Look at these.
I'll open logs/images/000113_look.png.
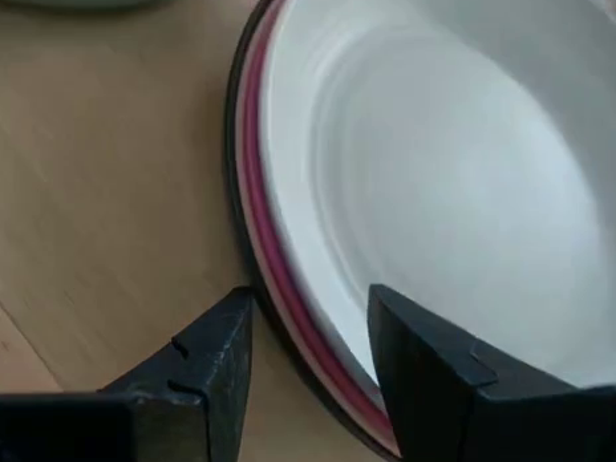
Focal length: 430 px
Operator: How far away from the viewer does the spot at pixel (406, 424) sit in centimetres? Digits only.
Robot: 8.6
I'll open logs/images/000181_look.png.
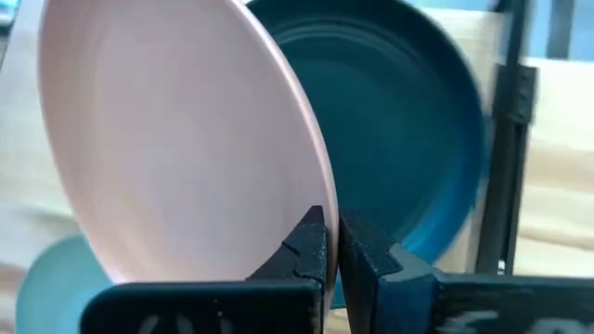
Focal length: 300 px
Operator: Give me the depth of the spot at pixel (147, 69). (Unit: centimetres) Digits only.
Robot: 14.2
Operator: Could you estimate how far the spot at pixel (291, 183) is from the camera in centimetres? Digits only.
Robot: 11.7
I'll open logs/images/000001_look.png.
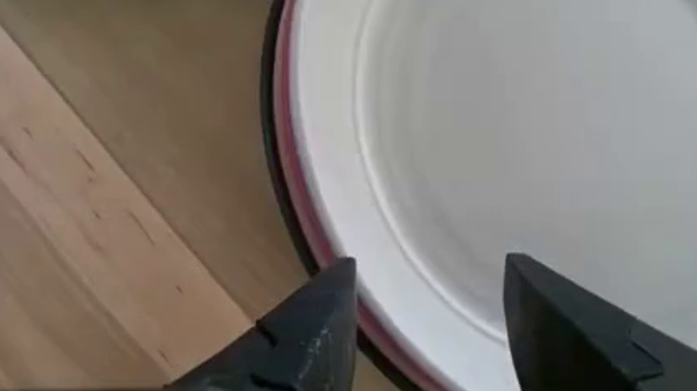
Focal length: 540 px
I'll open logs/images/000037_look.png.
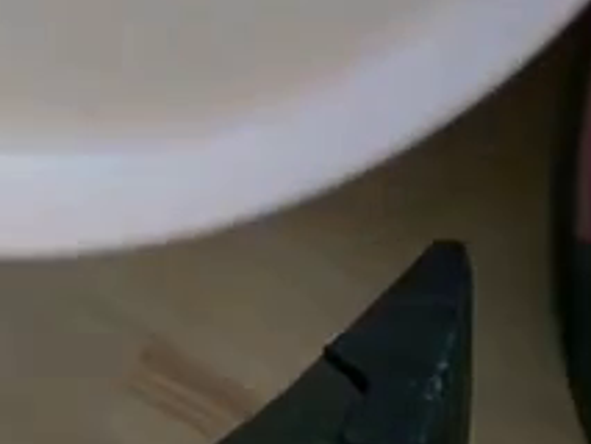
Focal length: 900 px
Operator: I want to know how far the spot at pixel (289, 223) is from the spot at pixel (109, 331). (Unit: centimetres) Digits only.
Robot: 7.3
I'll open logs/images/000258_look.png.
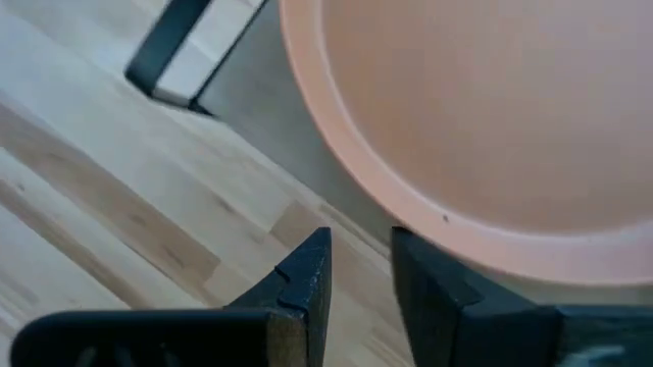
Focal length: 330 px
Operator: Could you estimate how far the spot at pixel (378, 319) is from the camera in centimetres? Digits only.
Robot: 27.9
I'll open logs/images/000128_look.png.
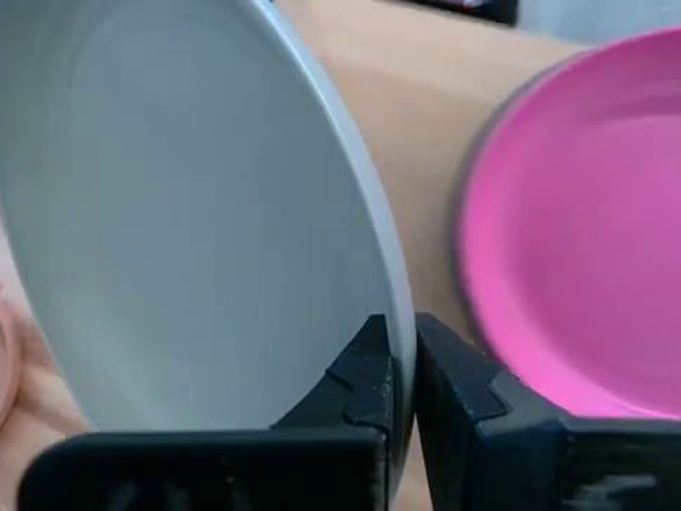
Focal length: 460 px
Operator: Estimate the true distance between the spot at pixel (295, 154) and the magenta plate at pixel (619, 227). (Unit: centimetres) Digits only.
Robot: 17.6
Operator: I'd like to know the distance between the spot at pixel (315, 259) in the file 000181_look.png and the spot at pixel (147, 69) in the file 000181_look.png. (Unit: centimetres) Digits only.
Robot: 12.7
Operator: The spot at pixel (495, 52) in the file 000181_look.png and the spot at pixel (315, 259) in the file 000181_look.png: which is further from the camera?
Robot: spot at pixel (495, 52) in the file 000181_look.png
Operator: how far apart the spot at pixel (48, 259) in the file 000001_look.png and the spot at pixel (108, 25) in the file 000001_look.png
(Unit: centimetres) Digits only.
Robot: 13.3
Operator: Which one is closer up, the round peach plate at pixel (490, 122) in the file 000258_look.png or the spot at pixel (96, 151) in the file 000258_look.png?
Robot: round peach plate at pixel (490, 122) in the file 000258_look.png
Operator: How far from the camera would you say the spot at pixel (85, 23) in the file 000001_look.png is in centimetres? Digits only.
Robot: 30.6
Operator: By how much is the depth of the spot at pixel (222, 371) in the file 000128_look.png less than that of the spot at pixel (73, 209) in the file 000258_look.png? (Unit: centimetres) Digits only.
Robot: 13.8
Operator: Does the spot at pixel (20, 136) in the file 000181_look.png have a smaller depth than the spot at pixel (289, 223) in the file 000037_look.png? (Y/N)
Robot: N
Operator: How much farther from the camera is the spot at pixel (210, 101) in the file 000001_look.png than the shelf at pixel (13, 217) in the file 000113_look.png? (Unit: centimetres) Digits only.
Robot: 8.6
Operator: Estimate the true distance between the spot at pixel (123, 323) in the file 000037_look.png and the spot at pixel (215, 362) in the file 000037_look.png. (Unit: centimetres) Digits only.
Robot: 3.4
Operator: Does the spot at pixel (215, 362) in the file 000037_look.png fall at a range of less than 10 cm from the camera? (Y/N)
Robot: N
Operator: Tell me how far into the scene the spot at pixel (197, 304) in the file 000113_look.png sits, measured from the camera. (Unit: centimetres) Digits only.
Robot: 27.8
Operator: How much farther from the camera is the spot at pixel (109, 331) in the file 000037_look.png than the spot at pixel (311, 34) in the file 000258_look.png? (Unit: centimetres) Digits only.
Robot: 22.3
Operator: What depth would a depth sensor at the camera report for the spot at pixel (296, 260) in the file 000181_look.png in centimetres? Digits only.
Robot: 6.6
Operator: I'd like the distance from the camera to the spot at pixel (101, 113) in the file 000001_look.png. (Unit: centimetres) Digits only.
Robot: 29.8
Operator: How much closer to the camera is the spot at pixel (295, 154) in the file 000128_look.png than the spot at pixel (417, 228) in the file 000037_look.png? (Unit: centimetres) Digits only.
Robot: 18.9
